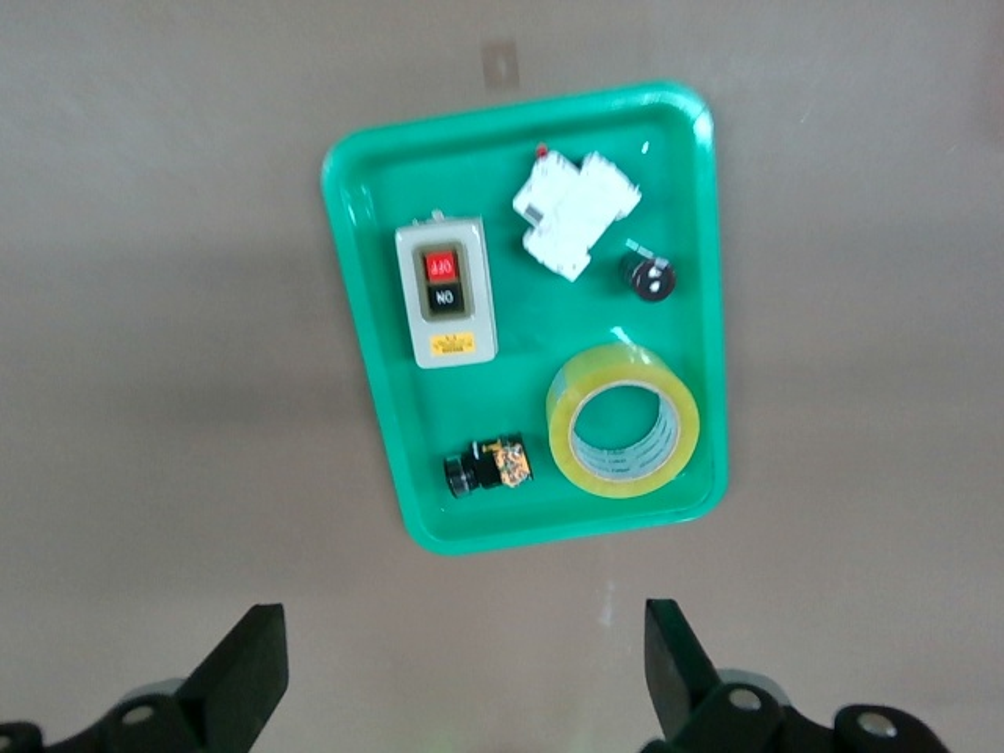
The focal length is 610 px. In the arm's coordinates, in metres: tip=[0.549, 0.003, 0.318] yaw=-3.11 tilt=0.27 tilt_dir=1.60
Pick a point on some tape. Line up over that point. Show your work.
Tape: pixel (643, 466)
Going straight down, the gripper lands at: (490, 337)
Error right in the image ≈ 0.114 m
Error up in the image ≈ -0.109 m
Image right, in the arm's axes = (cos(yaw), sin(yaw)) = (cos(-3.11), sin(-3.11)) = (-1.000, -0.032)
Image up, in the arm's axes = (-sin(yaw), cos(yaw)) = (0.032, -1.000)
Move = error right · image right + error up · image up = 0.114 · (-1.000, -0.032) + (-0.109) · (0.032, -1.000) = (-0.117, 0.105) m
Target = tip + move = (0.549, 0.003) + (-0.117, 0.105) = (0.432, 0.108) m
Length of the move = √((-0.117)² + 0.105²) = 0.157 m
Lined up before moving (within 0.02 m)? 0.157 ≥ 0.02, so no
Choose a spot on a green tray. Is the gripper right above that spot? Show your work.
Green tray: pixel (461, 165)
Going straight down, the gripper lands at: (490, 337)
Error right in the image ≈ -0.018 m
Error up in the image ≈ 0.112 m
Image right, in the arm's axes = (cos(yaw), sin(yaw)) = (cos(-3.11), sin(-3.11)) = (-1.000, -0.032)
Image up, in the arm's axes = (-sin(yaw), cos(yaw)) = (0.032, -1.000)
Move = error right · image right + error up · image up = -0.018 · (-1.000, -0.032) + 0.112 · (0.032, -1.000) = (0.022, -0.111) m
Target = tip + move = (0.549, 0.003) + (0.022, -0.111) = (0.571, -0.108) m
Length of the move = √(0.022² + (-0.111)²) = 0.113 m
Lined up (within 0.02 m)? 0.113 ≥ 0.02, so no
